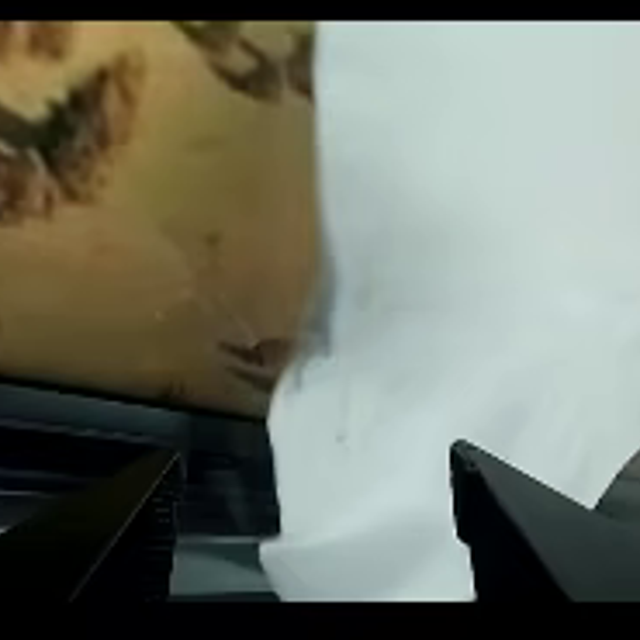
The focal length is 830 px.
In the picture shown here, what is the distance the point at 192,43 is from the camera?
183 millimetres

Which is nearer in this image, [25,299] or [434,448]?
[25,299]

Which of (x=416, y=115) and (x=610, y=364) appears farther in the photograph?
(x=610, y=364)

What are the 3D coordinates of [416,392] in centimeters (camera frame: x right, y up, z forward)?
(3.3, -2.5, 28.6)

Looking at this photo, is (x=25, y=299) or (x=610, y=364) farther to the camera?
(x=610, y=364)

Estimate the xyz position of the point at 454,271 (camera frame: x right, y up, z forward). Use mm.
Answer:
(43, 15, 265)

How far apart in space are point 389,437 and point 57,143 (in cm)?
15.7

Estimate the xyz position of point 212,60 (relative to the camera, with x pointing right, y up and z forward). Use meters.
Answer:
(-0.024, 0.059, 0.187)

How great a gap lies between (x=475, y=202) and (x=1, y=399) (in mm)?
146

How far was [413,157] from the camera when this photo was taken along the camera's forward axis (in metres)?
0.231

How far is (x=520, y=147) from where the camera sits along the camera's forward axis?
250 mm

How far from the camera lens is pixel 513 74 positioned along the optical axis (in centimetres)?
23.3

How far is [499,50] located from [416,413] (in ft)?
0.407

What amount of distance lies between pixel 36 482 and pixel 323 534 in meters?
0.106

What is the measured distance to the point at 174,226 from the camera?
0.675 ft

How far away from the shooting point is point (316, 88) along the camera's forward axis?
0.671 feet

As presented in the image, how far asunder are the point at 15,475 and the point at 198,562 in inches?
2.96

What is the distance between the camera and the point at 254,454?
26.4 cm

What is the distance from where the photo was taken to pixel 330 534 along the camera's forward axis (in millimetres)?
291

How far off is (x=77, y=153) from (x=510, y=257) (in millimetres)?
148

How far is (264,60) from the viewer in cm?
19.4
